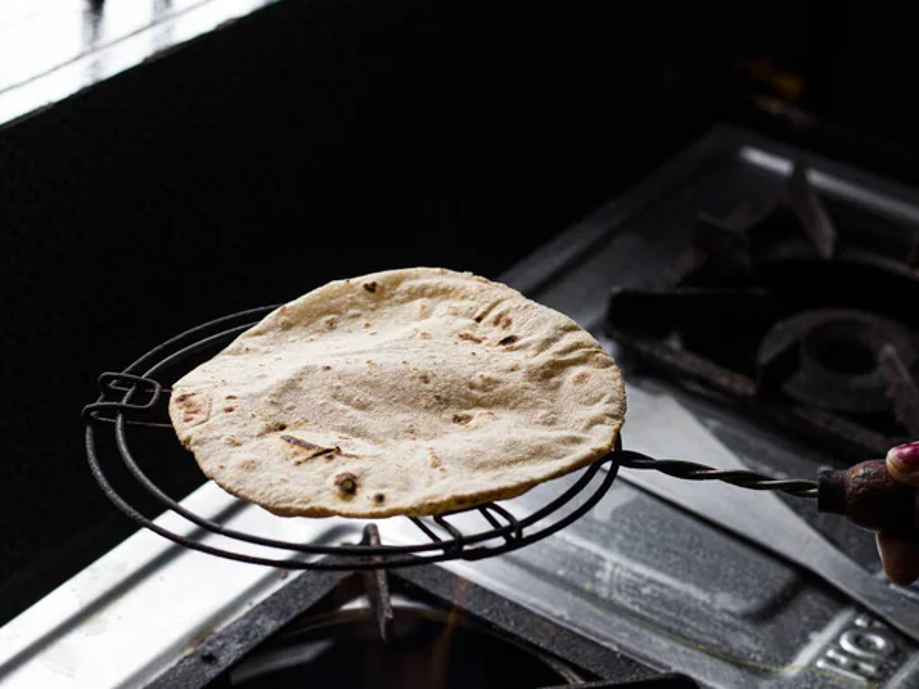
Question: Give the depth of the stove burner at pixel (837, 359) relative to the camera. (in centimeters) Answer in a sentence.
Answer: I'd estimate 92.1 centimetres.

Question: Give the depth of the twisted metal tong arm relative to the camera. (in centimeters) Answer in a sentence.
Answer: I'd estimate 63.4 centimetres.

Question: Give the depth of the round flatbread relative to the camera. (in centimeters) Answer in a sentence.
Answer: I'd estimate 66.6 centimetres.

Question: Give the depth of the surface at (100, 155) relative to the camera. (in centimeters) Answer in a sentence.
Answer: I'd estimate 77.6 centimetres.

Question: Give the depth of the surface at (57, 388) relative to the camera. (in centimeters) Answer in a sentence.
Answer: I'd estimate 80.4 centimetres.

